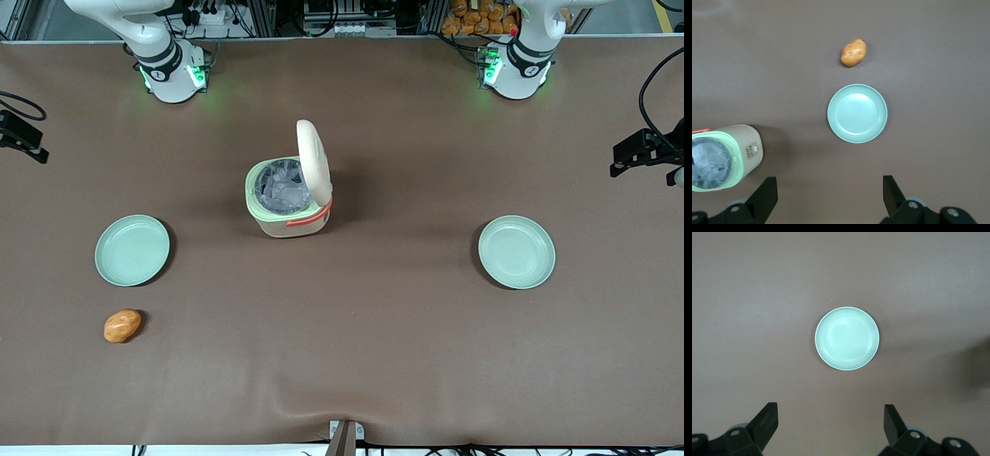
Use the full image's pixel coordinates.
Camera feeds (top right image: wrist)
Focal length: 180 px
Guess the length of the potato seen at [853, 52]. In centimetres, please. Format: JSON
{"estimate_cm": 9.2}

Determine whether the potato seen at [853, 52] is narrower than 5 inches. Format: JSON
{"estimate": true}

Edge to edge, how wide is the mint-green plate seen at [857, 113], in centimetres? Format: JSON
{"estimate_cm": 20.1}

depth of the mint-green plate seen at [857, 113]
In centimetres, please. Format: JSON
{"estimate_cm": 61.1}

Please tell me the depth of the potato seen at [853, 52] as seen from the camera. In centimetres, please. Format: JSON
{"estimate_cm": 54.9}

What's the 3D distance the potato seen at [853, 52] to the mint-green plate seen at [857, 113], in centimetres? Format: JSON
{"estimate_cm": 19.8}

